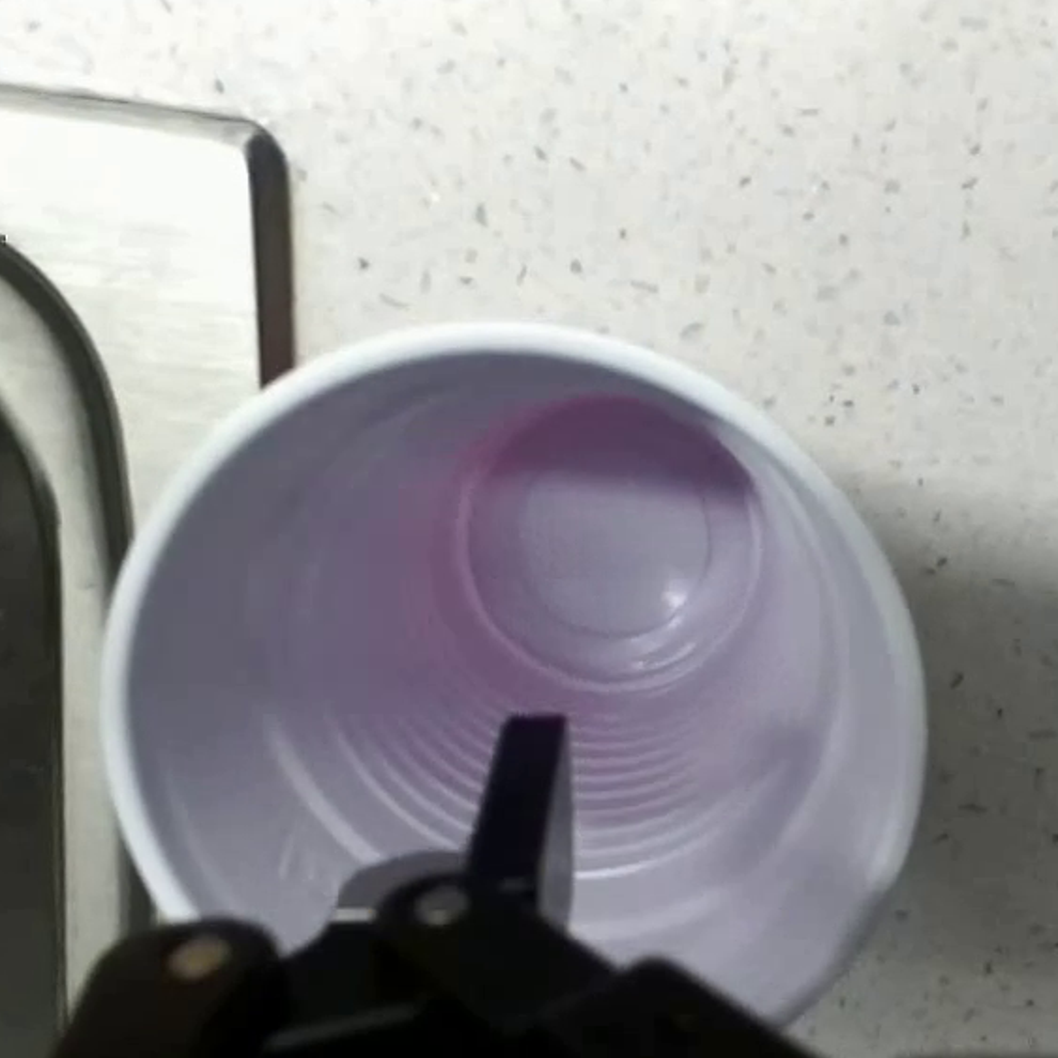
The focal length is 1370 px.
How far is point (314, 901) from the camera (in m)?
0.18
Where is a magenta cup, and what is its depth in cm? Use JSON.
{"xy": [497, 527], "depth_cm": 26.7}
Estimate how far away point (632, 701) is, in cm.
26.3
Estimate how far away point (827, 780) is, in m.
0.18
